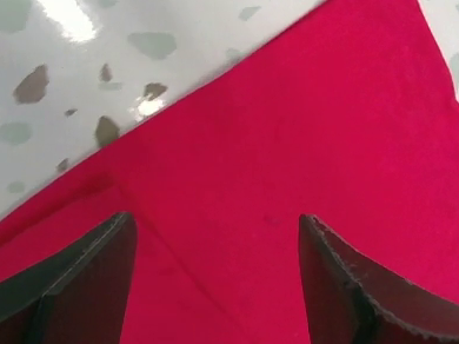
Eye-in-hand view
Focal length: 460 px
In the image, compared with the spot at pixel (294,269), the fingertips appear higher.
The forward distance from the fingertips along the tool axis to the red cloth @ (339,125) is 115 mm.
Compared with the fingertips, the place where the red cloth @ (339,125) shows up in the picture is higher.
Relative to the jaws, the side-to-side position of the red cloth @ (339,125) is 69 mm to the right.
